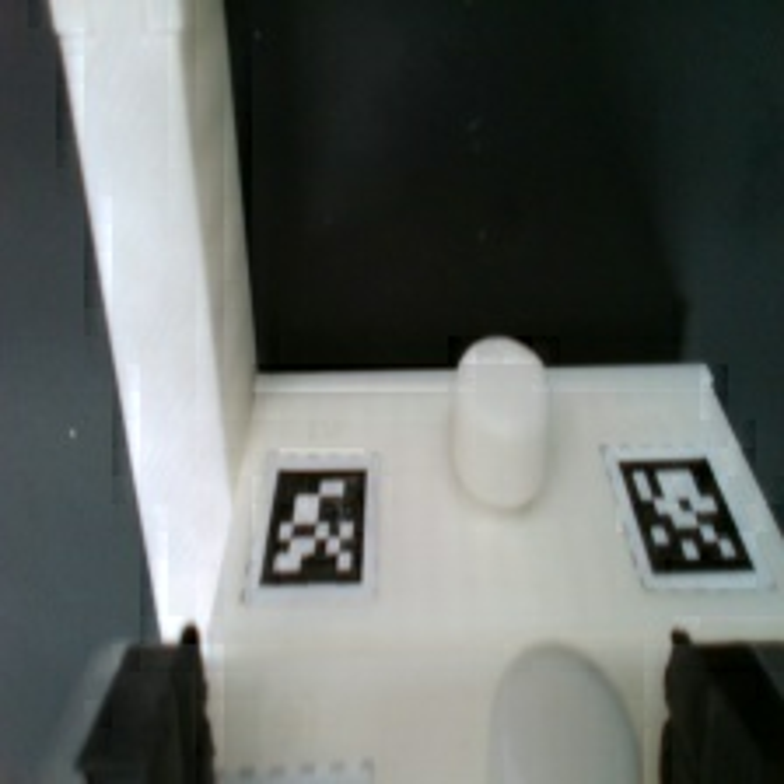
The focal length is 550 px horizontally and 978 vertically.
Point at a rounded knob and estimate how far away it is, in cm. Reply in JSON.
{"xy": [502, 421], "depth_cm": 11.2}
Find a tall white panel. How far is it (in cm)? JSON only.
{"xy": [159, 246], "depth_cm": 9.9}
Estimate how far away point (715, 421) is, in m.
0.131
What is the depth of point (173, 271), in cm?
10.1
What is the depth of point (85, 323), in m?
0.136
